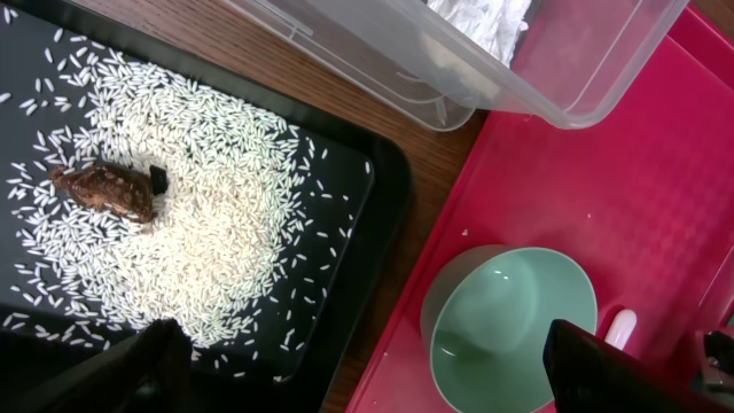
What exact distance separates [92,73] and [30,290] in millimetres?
122

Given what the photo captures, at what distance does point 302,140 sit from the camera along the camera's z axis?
0.221 meters

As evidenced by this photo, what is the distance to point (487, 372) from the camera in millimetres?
275

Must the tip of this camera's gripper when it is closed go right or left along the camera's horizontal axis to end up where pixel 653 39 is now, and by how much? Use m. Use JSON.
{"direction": "right", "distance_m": 0.113}

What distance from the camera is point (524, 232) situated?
0.272m

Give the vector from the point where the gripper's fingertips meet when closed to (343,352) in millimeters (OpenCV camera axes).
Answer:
(-13, 52, 125)

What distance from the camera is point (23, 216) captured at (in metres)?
0.193

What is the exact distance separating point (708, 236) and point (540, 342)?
18.7cm

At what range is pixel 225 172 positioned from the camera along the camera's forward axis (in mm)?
213

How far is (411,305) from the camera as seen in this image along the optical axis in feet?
0.857

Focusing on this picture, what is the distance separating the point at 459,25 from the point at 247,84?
12.3cm

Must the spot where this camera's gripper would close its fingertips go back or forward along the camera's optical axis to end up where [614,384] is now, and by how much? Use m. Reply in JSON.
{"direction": "back", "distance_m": 0.026}

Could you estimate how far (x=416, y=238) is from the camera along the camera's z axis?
0.255m

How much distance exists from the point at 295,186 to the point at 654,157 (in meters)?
0.278

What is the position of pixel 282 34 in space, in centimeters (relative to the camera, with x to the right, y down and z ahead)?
(-4.7, -9.7, 20.7)

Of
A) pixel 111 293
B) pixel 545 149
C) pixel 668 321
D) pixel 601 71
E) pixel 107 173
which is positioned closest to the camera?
pixel 601 71

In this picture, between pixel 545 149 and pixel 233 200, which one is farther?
pixel 545 149

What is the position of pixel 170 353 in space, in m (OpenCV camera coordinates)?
(-0.047, 0.035, 0.088)

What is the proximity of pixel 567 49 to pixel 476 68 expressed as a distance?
0.338 ft

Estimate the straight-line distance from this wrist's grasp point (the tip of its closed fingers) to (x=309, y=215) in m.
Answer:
0.143

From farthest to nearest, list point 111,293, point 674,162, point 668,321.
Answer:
point 668,321 → point 674,162 → point 111,293

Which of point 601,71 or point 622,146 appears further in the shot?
point 622,146

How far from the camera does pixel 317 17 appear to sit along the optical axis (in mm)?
207

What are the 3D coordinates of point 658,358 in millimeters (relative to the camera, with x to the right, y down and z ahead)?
(267, 138, 337)

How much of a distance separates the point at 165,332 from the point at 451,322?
0.220 metres

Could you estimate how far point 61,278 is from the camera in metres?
0.203
